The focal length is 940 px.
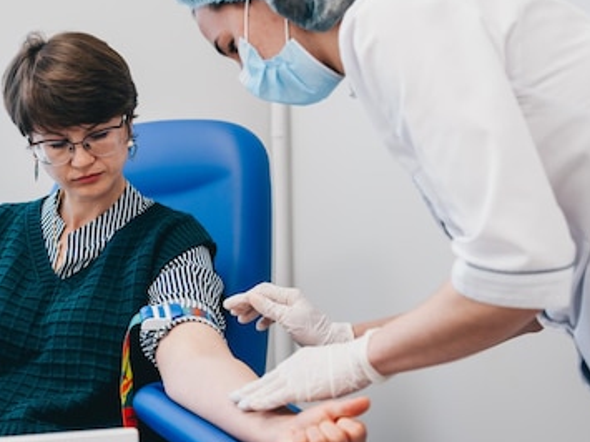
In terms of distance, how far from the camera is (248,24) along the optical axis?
1.19m

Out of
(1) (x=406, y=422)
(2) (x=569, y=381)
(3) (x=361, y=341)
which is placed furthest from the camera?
(1) (x=406, y=422)

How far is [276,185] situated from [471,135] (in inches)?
67.3

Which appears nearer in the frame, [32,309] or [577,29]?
[577,29]

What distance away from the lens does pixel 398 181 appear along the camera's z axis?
6.68 feet

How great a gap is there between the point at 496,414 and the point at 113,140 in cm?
87

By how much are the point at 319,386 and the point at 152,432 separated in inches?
20.0

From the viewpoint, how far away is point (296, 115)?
2.55 m

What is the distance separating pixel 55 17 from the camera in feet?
8.10

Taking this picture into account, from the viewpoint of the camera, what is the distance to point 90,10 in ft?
8.22

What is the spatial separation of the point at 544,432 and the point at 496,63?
3.09ft

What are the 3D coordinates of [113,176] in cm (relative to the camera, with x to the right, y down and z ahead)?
(-33, -8, 169)

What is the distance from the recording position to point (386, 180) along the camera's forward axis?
2081 millimetres

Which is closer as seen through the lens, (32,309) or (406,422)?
(32,309)

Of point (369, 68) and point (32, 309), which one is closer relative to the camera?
point (369, 68)

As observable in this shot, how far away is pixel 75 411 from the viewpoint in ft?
4.99

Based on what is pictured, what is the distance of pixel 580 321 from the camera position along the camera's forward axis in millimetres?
1056

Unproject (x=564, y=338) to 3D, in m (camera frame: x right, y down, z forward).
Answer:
(0.45, 0.20, 1.59)

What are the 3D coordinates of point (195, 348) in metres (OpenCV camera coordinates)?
(-0.15, 0.19, 1.44)

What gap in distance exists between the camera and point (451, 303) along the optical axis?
3.09ft

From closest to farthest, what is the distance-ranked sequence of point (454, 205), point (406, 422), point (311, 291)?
point (454, 205)
point (406, 422)
point (311, 291)

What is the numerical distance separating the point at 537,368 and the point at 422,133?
0.88m

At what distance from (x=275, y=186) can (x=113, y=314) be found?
1.05 meters
